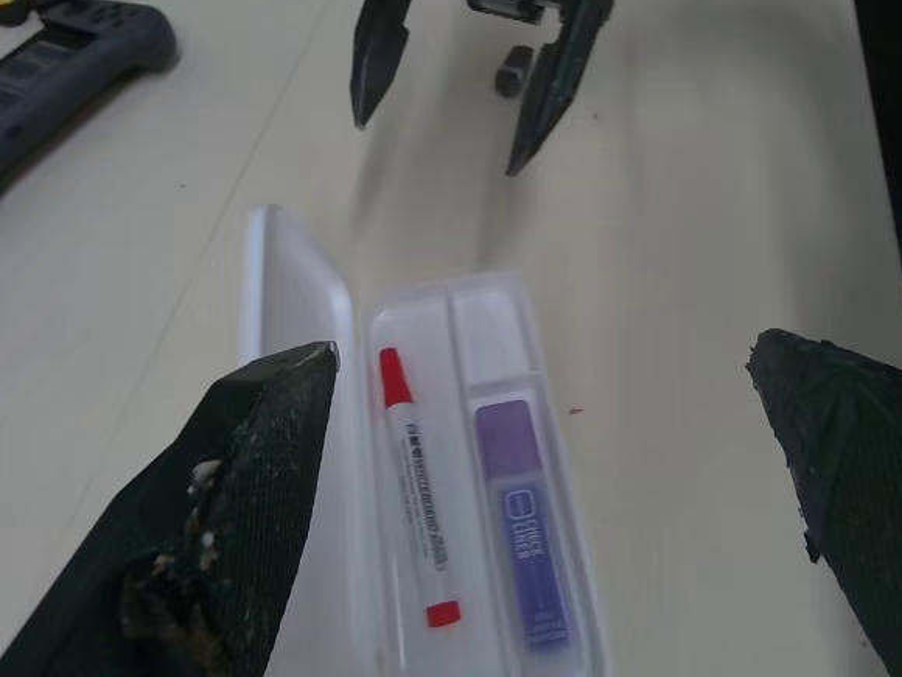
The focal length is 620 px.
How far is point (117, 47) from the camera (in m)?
0.428
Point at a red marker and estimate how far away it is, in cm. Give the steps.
Position in the image: (433, 575)
Edges: (384, 351), (445, 624)
Size in the image = √((445 - 384)² + (624 - 351)²) = 280 px
Real size ≈ 12.8 cm
Depth = focal length × real size / size in the image = 620 × 12.8 / 280 = 28.3 cm
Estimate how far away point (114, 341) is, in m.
0.343
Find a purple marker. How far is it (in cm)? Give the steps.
Position in the image: (506, 436)
Edges: (500, 403), (546, 649)
Size in the image = √((546 - 500)² + (649 - 403)²) = 250 px
Real size ≈ 10.5 cm
Depth = focal length × real size / size in the image = 620 × 10.5 / 250 = 26.0 cm
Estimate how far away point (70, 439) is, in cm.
31.3
